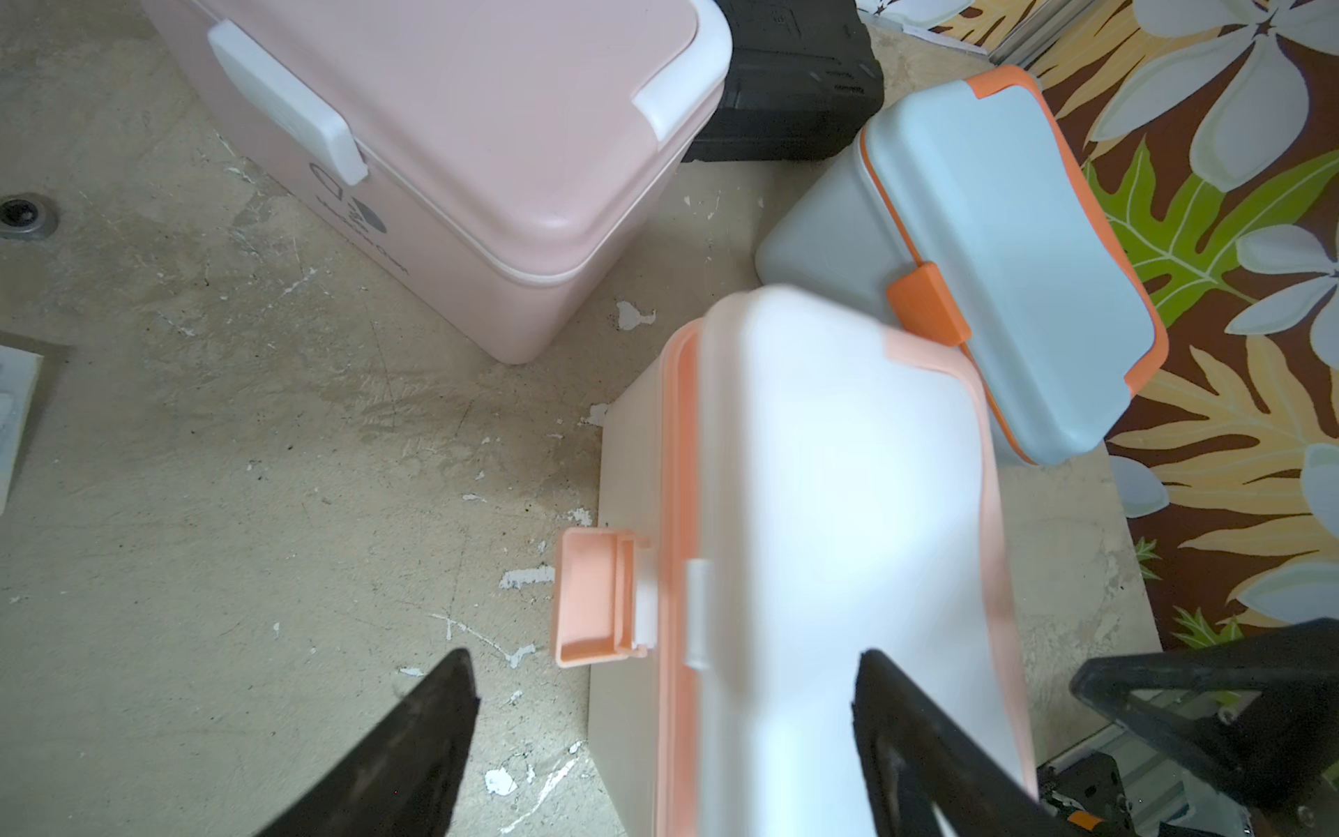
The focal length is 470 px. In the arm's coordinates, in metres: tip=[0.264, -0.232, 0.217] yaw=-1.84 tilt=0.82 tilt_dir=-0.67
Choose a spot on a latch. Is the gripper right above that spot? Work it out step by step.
Latch: at (593, 601)
Where the gripper would land: (581, 625)
Offset right in the image ≈ 0.004 m
Offset up in the image ≈ 0.007 m
Image right, in the arm's axes = (cos(yaw), sin(yaw)) = (cos(-1.84), sin(-1.84)) = (-0.266, -0.964)
Image up, in the arm's axes = (-sin(yaw), cos(yaw)) = (0.964, -0.266)
Move = offset right · image right + offset up · image up = 0.004 · (-0.266, -0.964) + 0.007 · (0.964, -0.266) = (0.006, -0.006) m
Goal = tip + move = (0.264, -0.232) + (0.006, -0.006) = (0.270, -0.238) m
Length of the move = √(0.006² + (-0.006)²) = 0.008 m
Lined up (within 0.02 m)? 0.008 < 0.02, so yes
